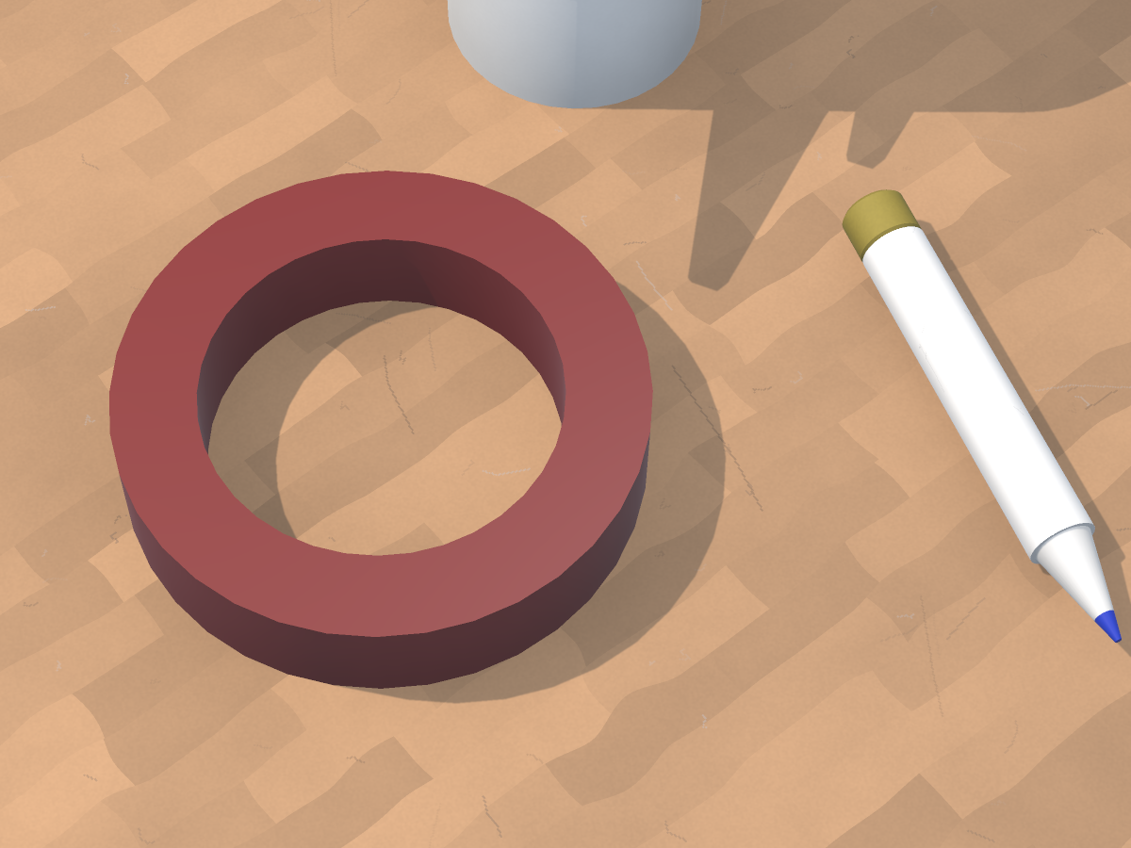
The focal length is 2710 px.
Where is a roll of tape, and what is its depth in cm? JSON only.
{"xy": [341, 265], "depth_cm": 58.3}
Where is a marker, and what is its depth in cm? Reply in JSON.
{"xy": [980, 399], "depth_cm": 57.0}
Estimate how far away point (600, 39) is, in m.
0.604
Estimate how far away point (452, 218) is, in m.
0.580
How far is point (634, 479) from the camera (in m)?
0.548
